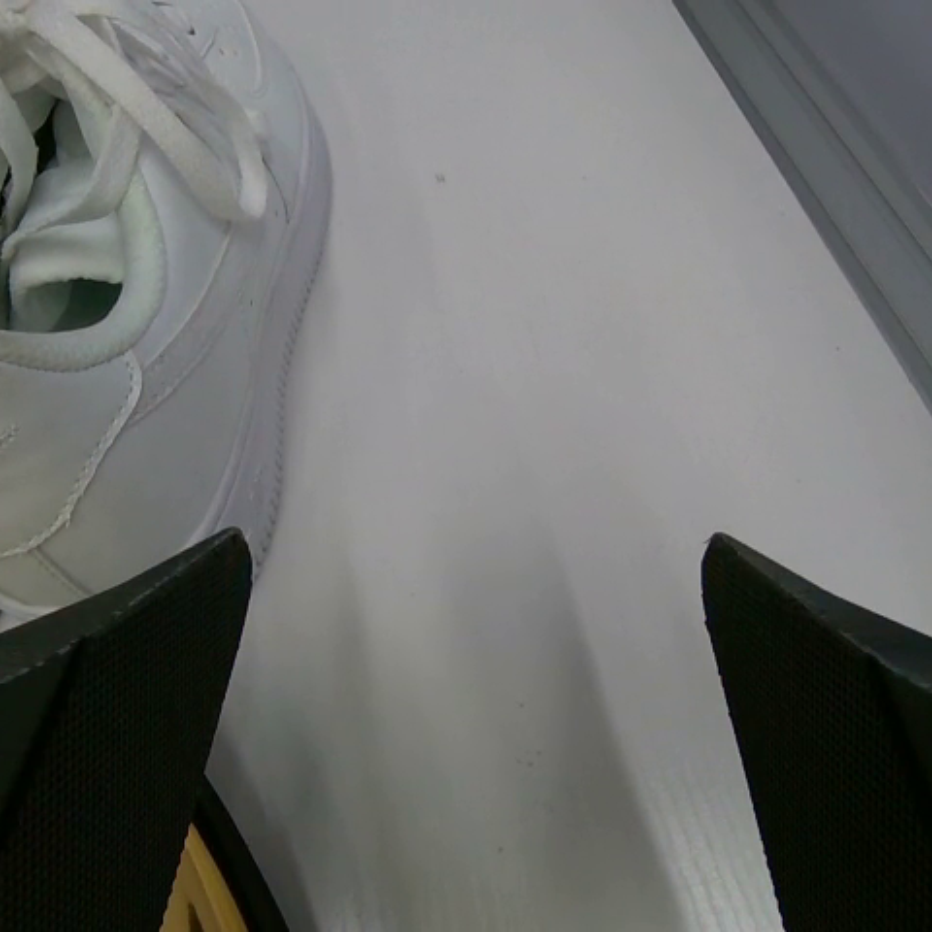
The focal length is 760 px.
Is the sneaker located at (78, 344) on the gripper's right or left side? left
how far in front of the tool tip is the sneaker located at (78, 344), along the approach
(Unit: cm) 3 cm
